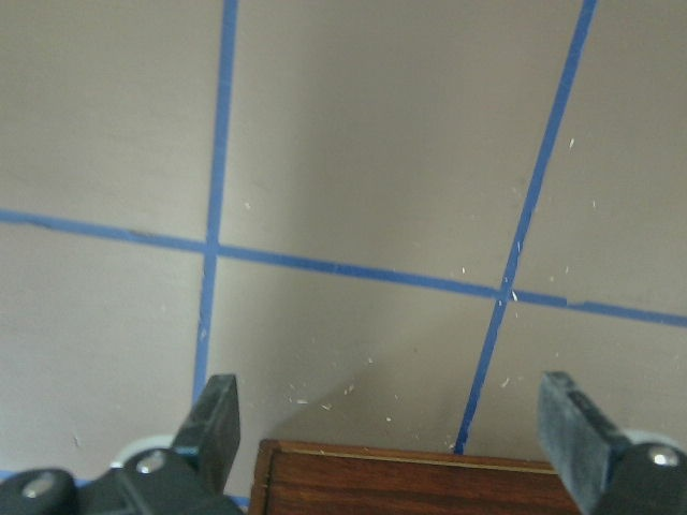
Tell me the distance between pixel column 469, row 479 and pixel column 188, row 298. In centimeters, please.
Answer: 28.8
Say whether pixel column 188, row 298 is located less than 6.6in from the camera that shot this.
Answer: no
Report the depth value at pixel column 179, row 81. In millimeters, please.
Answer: 355
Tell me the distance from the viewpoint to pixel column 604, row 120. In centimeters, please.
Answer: 37.8
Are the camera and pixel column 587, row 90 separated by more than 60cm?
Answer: no
